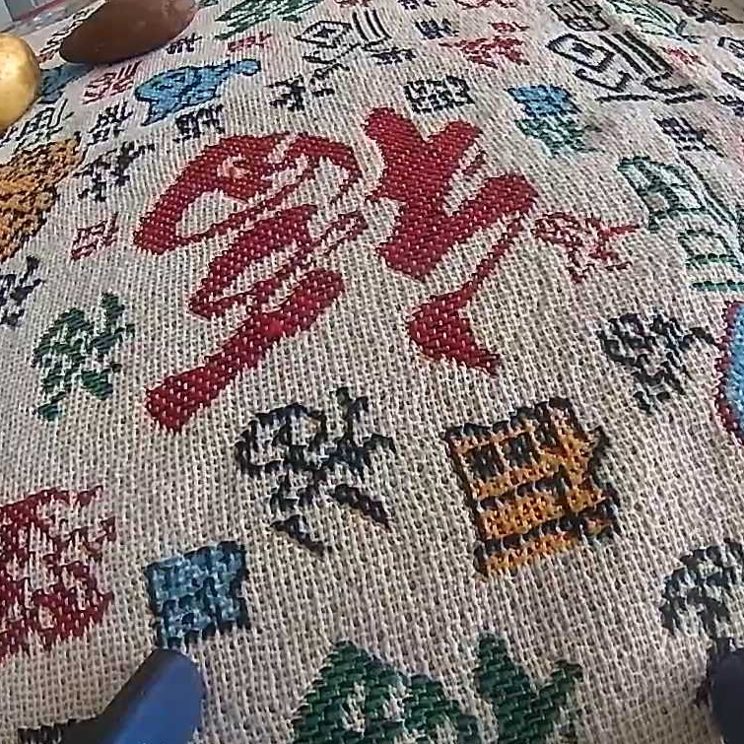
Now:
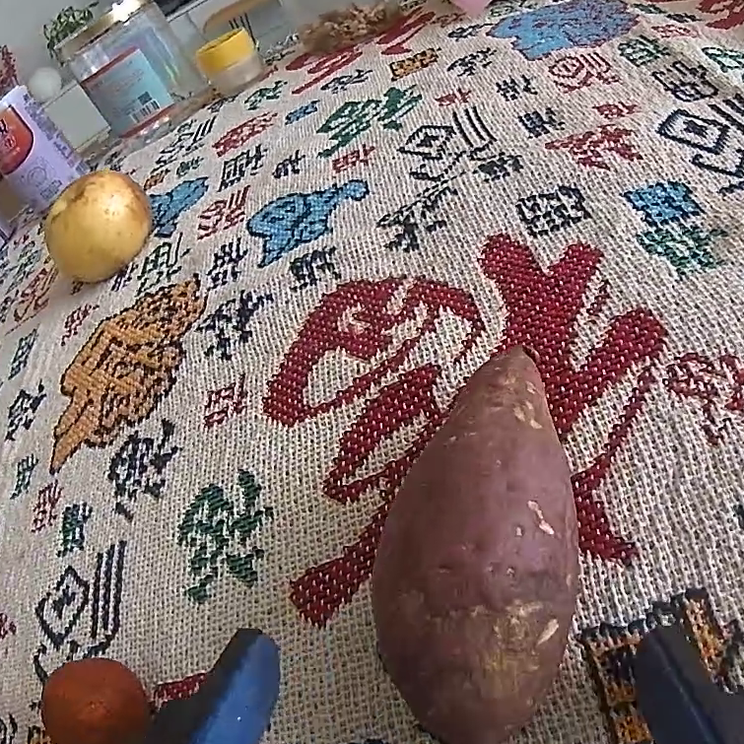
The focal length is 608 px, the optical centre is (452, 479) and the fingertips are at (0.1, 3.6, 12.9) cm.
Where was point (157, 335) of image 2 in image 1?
[30, 185]
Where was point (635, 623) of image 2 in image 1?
[499, 424]
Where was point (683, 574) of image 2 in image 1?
[546, 384]
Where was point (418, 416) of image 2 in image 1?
[290, 244]
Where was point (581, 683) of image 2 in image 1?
[447, 478]
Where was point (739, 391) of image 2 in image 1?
[603, 245]
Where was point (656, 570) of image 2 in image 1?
[520, 379]
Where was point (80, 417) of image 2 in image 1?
out of view
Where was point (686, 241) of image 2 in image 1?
[561, 131]
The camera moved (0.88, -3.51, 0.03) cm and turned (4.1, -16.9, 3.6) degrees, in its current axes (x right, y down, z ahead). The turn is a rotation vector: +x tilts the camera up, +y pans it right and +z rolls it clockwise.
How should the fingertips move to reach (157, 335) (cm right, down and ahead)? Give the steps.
In image 1: (30, 185)
Lens distortion: too large to triangulate
Depth by eye: about 23.6 cm
Right of the camera: about -12.8 cm
Down from the camera: about -6.2 cm
Offset = (right, down, depth) - fingertips = (-12.8, -6.2, 23.6) - (0.1, 3.6, 12.9) = (-12.9, -9.8, 10.7) cm
Between the fingers? no
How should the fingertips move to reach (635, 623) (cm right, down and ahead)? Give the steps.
In image 1: (499, 424)
Lens distortion: small
With the camera's turn undone = (499, 424) rotated by (-4.1, 16.9, -3.6) degrees = (686, 457)
Disparity in y = 457 - 623 = -166 px
Pixels from centre = 457 - 479 = -22 px
Depth = (focal length * move down - pixels from centre * move ahead) / disparity = (608 * (-3.51) - (-22) * 0.03) / (-166) = (-2134.08 - (-0.66)) / (-166) = -2133.42 / (-166) = 12.9 cm
Right of the camera: about 4.0 cm
Down from the camera: about 3.2 cm
Offset = (right, down, depth) - fingertips = (4.0, 3.2, 12.9) - (0.1, 3.6, 12.9) = (3.9, -0.4, 0.0) cm
Between the fingers? maybe
